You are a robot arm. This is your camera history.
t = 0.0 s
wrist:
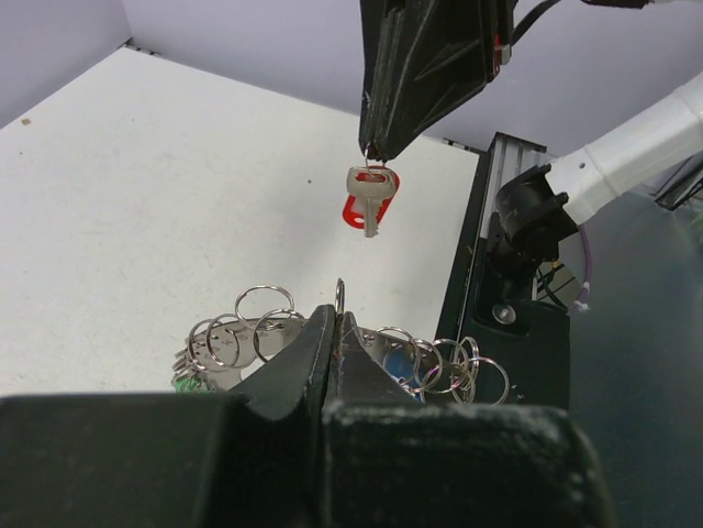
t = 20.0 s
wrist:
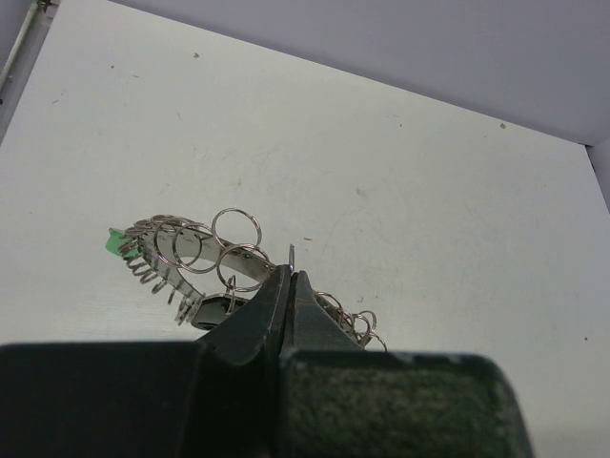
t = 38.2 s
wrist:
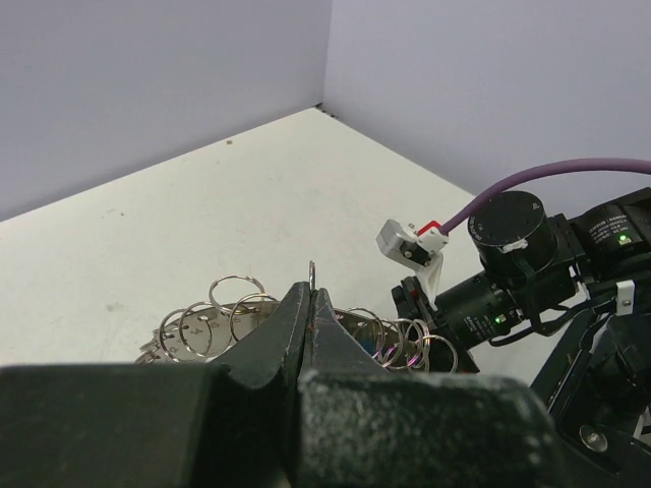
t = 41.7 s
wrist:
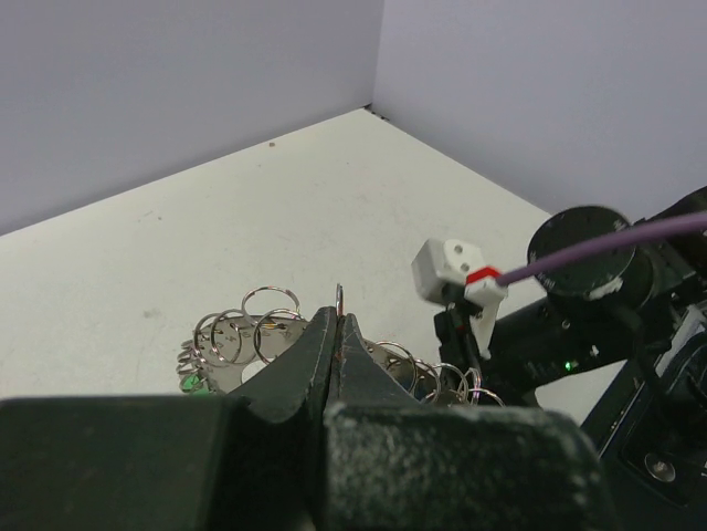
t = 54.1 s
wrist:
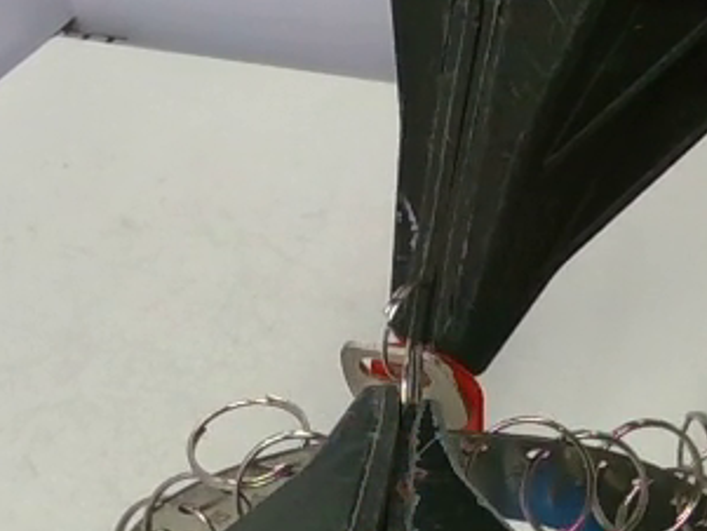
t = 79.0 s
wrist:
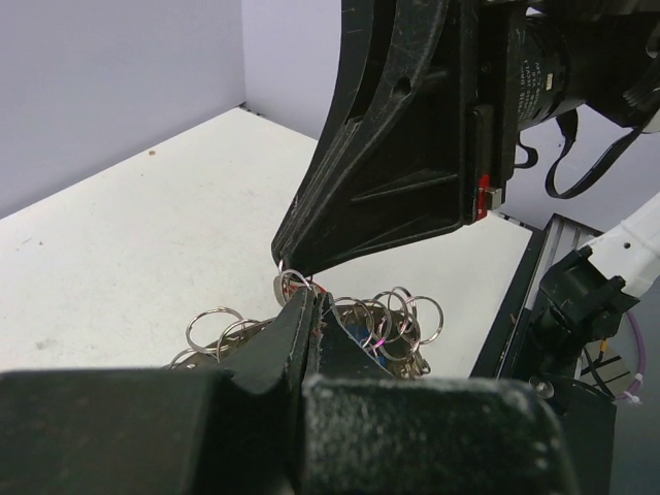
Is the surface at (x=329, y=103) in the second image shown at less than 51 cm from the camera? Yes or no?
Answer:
no
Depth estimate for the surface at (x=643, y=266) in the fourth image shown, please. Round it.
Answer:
24 cm
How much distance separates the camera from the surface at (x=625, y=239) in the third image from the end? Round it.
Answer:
21 cm
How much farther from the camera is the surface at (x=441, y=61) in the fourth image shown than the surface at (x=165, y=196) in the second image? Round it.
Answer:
36 cm
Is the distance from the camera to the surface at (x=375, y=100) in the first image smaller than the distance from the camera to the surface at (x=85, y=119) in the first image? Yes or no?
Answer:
yes
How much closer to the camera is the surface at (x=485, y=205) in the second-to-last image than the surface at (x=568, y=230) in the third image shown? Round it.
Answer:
17 cm
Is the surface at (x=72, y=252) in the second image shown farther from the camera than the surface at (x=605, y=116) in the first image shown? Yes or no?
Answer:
no
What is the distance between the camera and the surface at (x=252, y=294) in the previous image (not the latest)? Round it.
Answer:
64 cm
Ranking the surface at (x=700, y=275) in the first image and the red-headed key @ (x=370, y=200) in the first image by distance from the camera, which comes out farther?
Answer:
the surface at (x=700, y=275) in the first image
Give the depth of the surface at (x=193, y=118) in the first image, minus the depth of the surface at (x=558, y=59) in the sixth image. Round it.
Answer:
53 cm
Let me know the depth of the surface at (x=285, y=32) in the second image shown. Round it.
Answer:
63 cm
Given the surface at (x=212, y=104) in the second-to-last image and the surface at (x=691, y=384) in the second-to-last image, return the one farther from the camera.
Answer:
the surface at (x=212, y=104) in the second-to-last image
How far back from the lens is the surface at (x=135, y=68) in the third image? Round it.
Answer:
64 cm
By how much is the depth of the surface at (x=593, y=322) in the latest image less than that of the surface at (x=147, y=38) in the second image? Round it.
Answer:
13 cm
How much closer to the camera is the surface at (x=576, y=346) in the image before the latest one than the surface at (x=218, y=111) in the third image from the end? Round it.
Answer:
18 cm
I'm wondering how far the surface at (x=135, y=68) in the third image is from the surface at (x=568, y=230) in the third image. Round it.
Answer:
65 cm
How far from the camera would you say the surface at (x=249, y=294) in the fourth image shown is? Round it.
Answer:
57 cm
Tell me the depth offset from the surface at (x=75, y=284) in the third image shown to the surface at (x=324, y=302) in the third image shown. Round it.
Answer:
-41 cm
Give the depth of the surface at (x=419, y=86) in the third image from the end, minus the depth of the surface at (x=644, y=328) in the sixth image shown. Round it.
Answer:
32 cm
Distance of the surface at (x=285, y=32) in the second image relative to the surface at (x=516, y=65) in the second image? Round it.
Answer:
43 cm
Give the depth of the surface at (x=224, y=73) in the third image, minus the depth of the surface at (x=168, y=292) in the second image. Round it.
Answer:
32 cm
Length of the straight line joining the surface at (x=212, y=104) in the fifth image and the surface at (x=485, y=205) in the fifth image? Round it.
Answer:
70 cm
